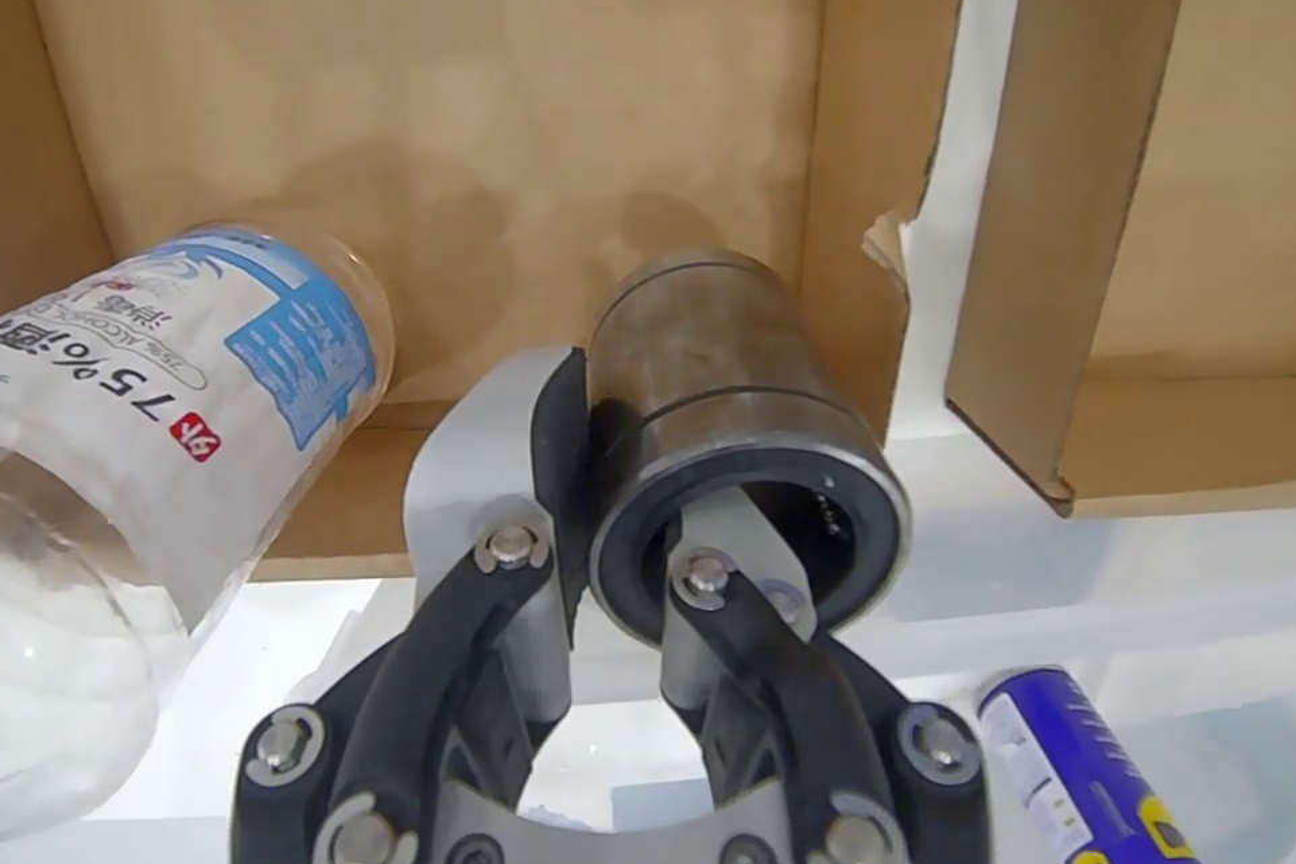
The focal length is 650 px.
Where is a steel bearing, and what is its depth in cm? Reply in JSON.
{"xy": [720, 369], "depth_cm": 11.8}
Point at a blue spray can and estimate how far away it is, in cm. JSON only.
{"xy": [1085, 813], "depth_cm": 22.1}
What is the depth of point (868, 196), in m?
0.141
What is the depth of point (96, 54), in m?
0.158
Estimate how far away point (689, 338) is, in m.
0.127
